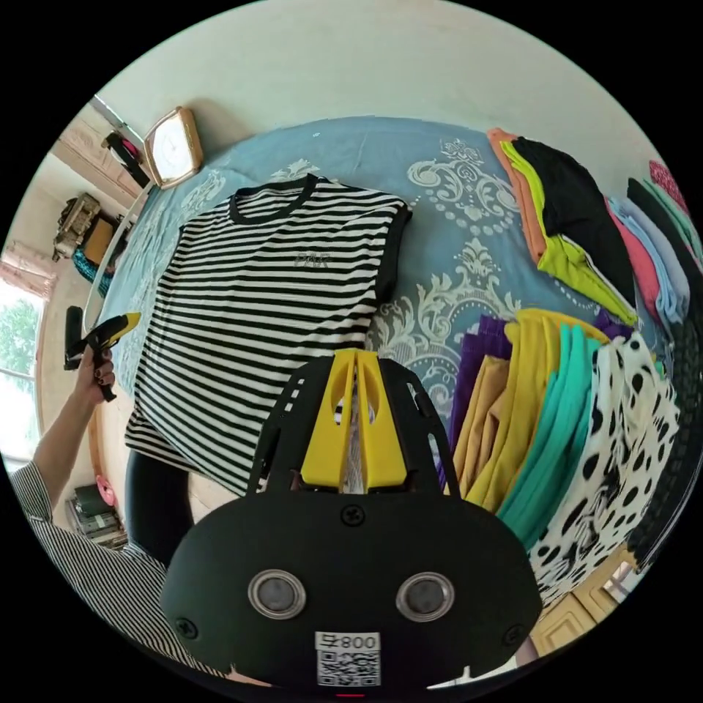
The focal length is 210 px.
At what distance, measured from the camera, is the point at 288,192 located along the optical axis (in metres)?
0.322

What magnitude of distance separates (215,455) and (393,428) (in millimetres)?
328

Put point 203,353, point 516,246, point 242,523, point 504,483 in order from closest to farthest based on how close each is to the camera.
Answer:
point 242,523 < point 504,483 < point 516,246 < point 203,353

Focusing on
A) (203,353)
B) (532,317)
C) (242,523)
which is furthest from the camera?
(203,353)

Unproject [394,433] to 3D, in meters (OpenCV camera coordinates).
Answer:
(0.015, 0.029, 0.072)

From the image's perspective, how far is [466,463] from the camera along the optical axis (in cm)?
18.5

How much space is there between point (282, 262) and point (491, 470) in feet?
1.239

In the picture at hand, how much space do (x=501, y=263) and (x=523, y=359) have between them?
175 millimetres

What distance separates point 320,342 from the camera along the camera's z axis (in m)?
0.260

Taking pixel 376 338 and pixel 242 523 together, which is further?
pixel 376 338

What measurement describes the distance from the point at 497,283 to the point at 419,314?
128mm

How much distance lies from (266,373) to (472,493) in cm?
28.5

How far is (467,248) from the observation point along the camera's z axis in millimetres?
248

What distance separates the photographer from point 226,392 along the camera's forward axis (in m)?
0.275

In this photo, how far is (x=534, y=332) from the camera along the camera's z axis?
0.150 m

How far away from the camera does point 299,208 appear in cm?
30.7

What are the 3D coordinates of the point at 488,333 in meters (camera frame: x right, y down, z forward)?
(0.162, -0.027, 0.216)

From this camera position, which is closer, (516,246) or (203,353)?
(516,246)

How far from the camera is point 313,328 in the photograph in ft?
0.874

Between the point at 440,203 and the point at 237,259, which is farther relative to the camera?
the point at 237,259

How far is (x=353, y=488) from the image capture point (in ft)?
0.731

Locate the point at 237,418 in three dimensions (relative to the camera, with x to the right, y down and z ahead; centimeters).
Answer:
(-17.1, 9.1, 26.4)

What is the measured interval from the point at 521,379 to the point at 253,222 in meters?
0.481
